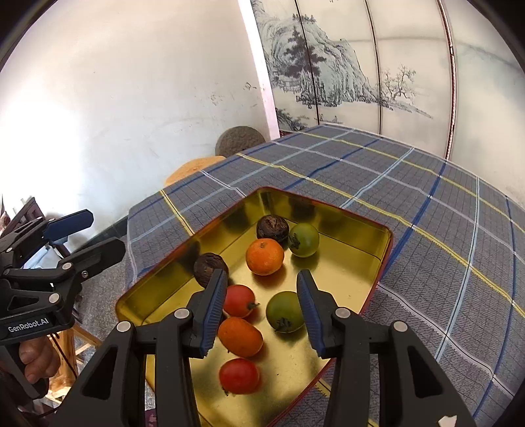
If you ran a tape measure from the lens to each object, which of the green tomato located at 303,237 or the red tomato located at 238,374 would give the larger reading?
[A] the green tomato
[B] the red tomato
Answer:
[A]
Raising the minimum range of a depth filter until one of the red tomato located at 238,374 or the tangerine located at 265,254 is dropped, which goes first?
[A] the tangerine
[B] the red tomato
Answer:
[B]
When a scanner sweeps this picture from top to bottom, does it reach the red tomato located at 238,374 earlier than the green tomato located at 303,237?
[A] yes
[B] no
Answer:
[B]
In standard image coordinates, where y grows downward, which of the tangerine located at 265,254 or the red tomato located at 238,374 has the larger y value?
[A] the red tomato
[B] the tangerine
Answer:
[A]
